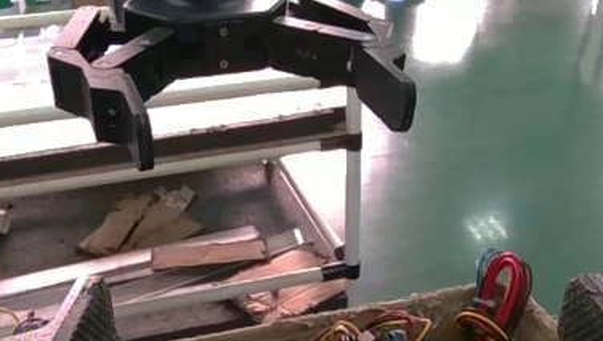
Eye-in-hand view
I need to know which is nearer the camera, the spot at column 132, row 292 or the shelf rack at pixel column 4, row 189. The shelf rack at pixel column 4, row 189.
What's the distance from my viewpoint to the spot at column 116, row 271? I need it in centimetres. Approximately 138.1cm.
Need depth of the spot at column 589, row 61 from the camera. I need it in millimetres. Approximately 3585mm.
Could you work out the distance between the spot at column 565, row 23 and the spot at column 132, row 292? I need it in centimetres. Approximately 348.6cm.
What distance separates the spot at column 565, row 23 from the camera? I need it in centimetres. Approximately 413.3cm.
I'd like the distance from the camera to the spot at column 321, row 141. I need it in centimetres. Approximately 117.7cm.
